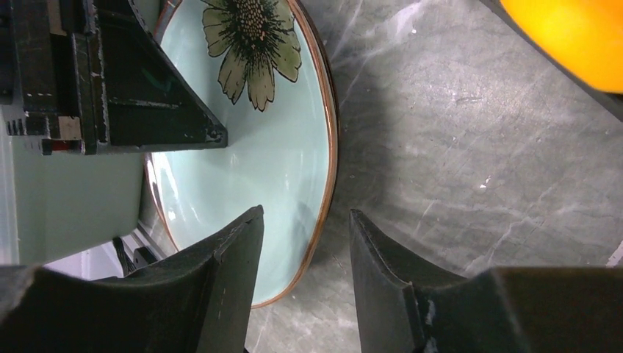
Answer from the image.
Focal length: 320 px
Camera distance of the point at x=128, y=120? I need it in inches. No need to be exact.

roughly 6 inches

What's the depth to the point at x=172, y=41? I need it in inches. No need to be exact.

roughly 9 inches

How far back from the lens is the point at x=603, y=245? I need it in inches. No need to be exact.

roughly 5 inches

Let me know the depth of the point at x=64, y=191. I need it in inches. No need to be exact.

roughly 11 inches

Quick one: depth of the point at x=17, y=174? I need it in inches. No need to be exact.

roughly 10 inches

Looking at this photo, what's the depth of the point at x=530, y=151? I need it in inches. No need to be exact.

roughly 5 inches

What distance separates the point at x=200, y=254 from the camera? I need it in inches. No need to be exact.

roughly 3 inches

